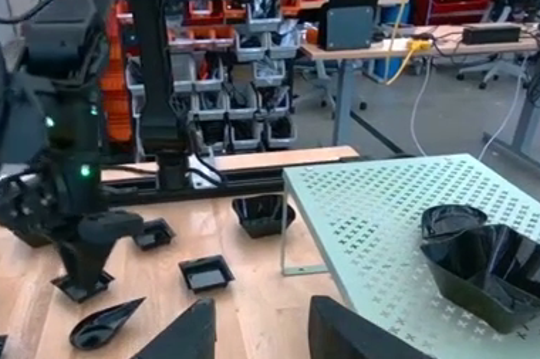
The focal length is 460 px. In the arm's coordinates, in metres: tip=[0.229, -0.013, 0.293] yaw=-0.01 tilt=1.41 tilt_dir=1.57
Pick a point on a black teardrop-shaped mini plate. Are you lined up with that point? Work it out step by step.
Black teardrop-shaped mini plate: pixel (100, 327)
Going straight down, the gripper lands: below the image
Error right in the image: about -0.161 m
Error up in the image: about 0.318 m
Image right, in the arm's axes = (cos(yaw), sin(yaw)) = (cos(-0.01), sin(-0.01)) = (1.000, -0.010)
Image up, in the arm's axes = (-sin(yaw), cos(yaw)) = (0.010, 1.000)
Move = error right * image right + error up * image up = -0.161 * (1.000, -0.010) + 0.318 * (0.010, 1.000) = (-0.158, 0.320) m
Target = tip + move = (0.229, -0.013) + (-0.158, 0.320) = (0.071, 0.307) m
Distance to move = sqrt((-0.158)^2 + 0.320^2) = 0.357 m
Lined up (within 0.02 m)? 0.357 >= 0.02, so no
